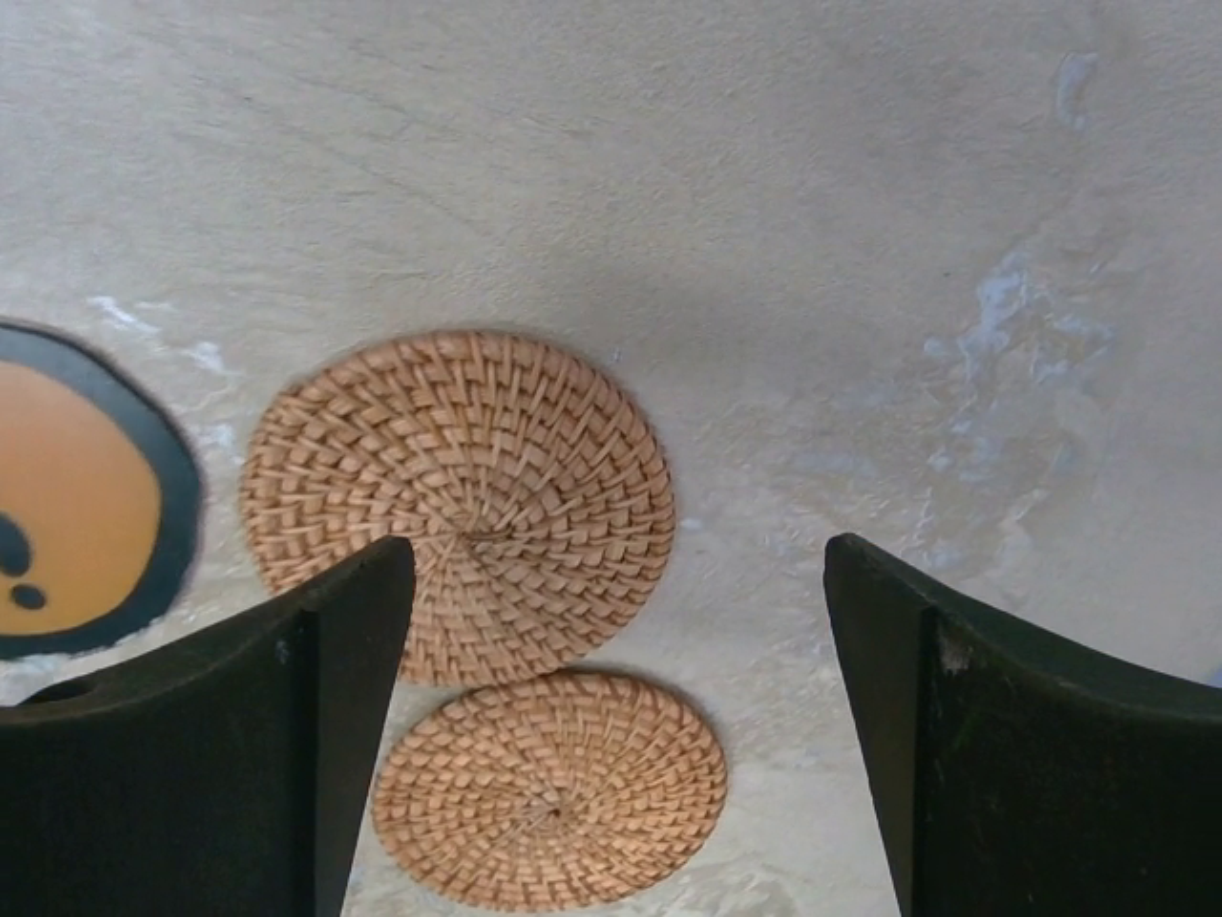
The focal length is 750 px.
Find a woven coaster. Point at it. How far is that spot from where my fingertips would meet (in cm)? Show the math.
Where the fingertips would meet: at (617, 548), depth ≈ 15.0 cm
Woven coaster: at (558, 791), depth ≈ 22.5 cm
Forward = object depth - fingertip depth = 22.5 - 15.0 = 7.5 cm
Right of the fingertips ≈ -1.9 cm
Down from the fingertips ≈ 8.2 cm
Distance = √(forward² + right² + down²) = √(7.5² + (-1.9)² + 8.2²) = 11.3 cm
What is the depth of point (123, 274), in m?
0.144
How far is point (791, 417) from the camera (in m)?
0.179
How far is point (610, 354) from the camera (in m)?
0.165
